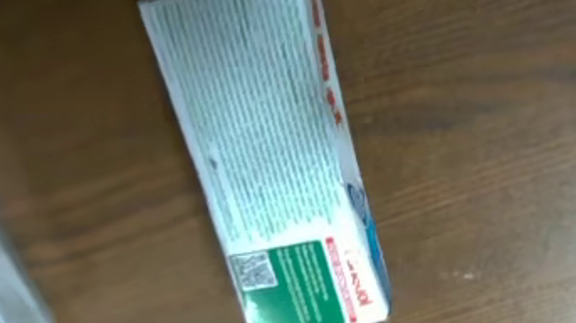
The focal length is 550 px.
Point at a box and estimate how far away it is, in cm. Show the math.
Location: (272, 150)
Opposite edges: (200, 178), (352, 136)
Apparent size = √((352 − 200)² + (178 − 136)²) = 158 px
Physical size ≈ 5.3 cm
Depth = focal length × physical size ÷ apparent size = 550 × 5.3 ÷ 158 = 18.4 cm
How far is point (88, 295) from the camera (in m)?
0.224
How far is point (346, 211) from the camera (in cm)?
17.9
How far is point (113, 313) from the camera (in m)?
0.227
